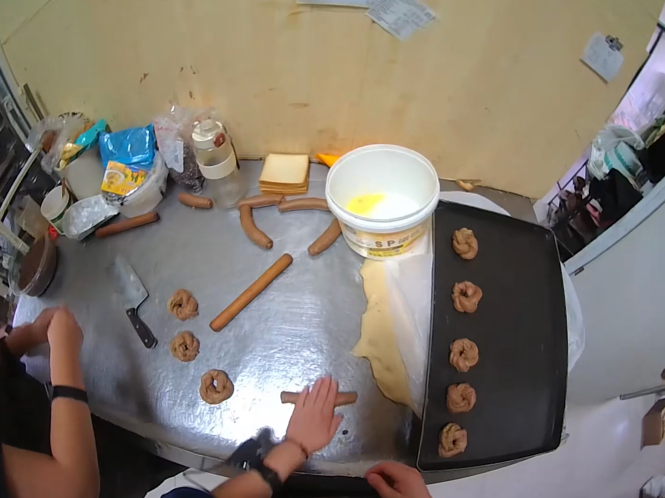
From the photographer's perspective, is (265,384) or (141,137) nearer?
(265,384)

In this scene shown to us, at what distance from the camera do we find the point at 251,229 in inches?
27.43

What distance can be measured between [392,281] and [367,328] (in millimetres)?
116

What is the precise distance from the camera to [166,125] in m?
0.618

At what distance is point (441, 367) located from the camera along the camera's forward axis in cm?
52.6

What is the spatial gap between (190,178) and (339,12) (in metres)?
0.578

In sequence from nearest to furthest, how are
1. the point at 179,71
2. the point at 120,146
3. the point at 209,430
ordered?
1. the point at 209,430
2. the point at 179,71
3. the point at 120,146

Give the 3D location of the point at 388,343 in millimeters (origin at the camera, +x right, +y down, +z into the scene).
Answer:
(117, 197, 573)

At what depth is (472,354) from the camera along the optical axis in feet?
1.693

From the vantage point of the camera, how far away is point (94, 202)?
0.709m

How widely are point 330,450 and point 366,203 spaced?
58.0cm

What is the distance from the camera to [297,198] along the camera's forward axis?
758mm

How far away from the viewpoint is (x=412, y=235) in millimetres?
593

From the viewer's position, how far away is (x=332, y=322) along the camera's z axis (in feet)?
2.002

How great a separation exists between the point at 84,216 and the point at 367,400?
1.004 meters

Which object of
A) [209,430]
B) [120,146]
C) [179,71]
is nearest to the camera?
[209,430]

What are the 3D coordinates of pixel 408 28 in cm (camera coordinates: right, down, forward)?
(15.4, -45.2, 44.7)

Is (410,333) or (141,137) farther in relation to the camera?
(141,137)

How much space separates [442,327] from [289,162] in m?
0.579

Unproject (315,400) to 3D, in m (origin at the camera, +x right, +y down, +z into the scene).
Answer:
(-0.034, 0.296, 0.512)

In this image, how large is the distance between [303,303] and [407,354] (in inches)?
9.73

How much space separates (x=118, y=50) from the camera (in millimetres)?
448

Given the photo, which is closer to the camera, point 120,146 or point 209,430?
point 209,430
